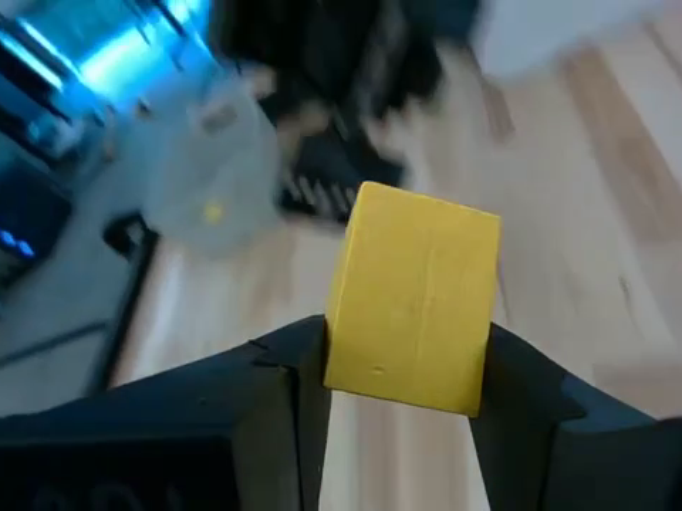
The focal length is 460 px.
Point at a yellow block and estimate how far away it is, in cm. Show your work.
Position in the image: (412, 293)
Endpoints: (394, 399), (434, 199)
Size in the image = sqrt((434 - 394)**2 + (399 - 199)**2) = 204 px
Actual size ~ 4.4 cm
Distance = focal length * actual size / size in the image = 460 * 4.4 / 204 = 9.9 cm
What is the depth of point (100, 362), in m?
0.544
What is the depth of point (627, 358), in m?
0.282
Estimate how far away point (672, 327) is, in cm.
27.8
